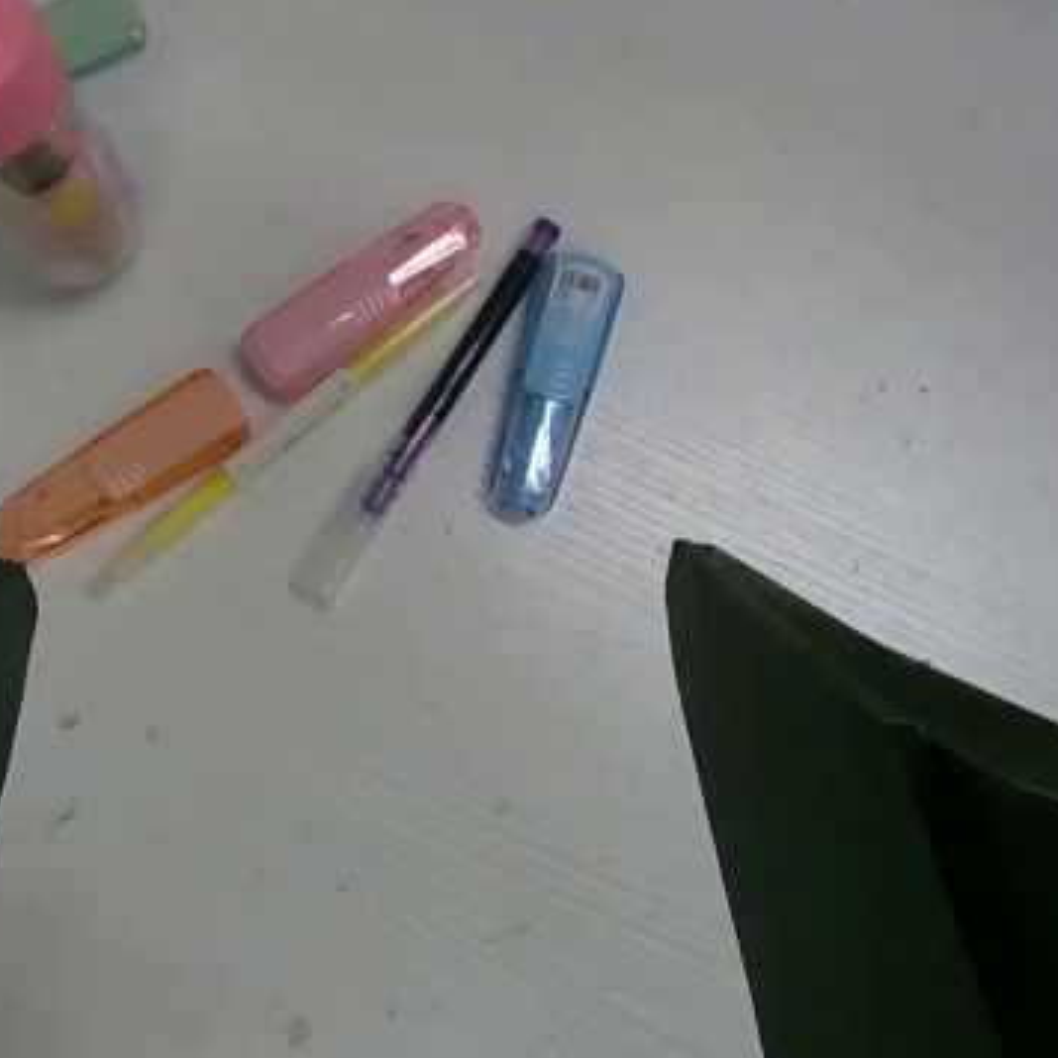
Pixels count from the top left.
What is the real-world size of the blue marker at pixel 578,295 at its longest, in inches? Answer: approximately 3.3 in
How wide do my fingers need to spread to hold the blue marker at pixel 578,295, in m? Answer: approximately 0.023 m
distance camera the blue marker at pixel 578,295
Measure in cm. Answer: approximately 36.6 cm
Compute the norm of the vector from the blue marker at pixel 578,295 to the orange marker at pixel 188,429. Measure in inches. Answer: approximately 5.0 in
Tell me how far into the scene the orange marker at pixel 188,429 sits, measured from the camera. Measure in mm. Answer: approximately 354 mm
